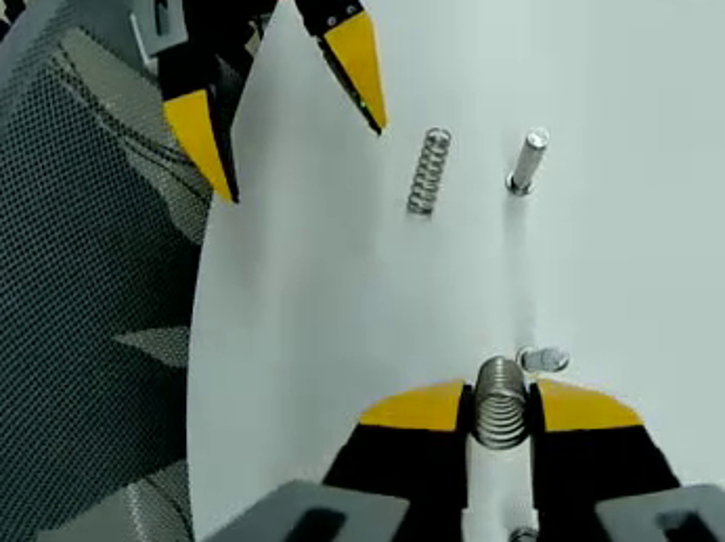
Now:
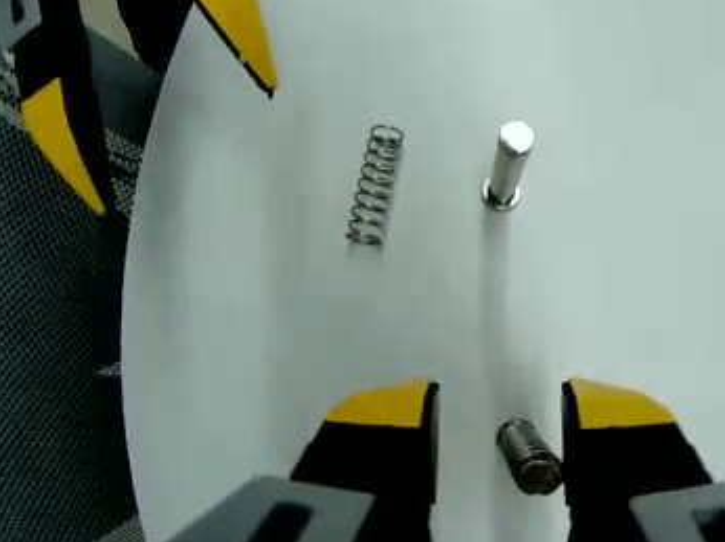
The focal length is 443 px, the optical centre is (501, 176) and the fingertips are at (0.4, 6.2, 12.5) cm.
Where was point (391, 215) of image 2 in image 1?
[438, 194]
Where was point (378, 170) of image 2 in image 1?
[431, 161]
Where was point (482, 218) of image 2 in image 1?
[507, 202]
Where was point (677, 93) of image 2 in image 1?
[658, 119]
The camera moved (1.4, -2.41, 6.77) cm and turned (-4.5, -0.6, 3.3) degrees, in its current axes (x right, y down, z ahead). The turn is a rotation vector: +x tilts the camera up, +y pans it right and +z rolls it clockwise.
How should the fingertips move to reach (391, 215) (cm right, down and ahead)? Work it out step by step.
In image 1: (438, 194)
Lens distortion: small
Without the rotation = (438, 194) rotated by (4.5, 0.6, -3.3) degrees = (443, 163)
Shift in x = 443 - 391 = 52 px
Pixels from centre = 443 - 501 = -58 px
Depth = (focal length · move right - pixels from centre · move ahead) / shift = (443 · 1.4 - (-58) · 6.77) / 52 = (620.2 - (-392.66)) / 52 = 1012.86 / 52 = 19.5 cm
Right of the camera = (x - centre x) · depth / focal length = (391 - 501) · 19.5 / 443 = -4.8 cm
Down from the camera = (y - centre y) · depth / focal length = (215 - 176) · 19.5 / 443 = 1.7 cm
From the fingertips = (right, down, depth) - fingertips = (-4.8, 1.7, 19.5) - (0.4, 6.2, 12.5) = (-5.2, -4.5, 7.0) cm
Between the fingers? no
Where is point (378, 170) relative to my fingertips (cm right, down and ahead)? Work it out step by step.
In image 1: (431, 161)
Lens distortion: small
Without the rotation = (431, 161) rotated by (4.5, 0.6, -3.3) degrees = (434, 130)
Shift in x = 434 - 378 = 56 px
Pixels from centre = 434 - 501 = -67 px
Depth = (focal length · move right - pixels from centre · move ahead) / shift = (443 · 1.4 - (-67) · 6.77) / 56 = (620.2 - (-453.59)) / 56 = 1073.79 / 56 = 19.2 cm
Right of the camera ≈ -5.5 cm
Down from the camera ≈ -0.2 cm
From the fingertips = (right, down, depth) - fingertips = (-5.5, -0.2, 19.2) - (0.4, 6.2, 12.5) = (-5.9, -6.4, 6.7) cm
Between the fingers? no
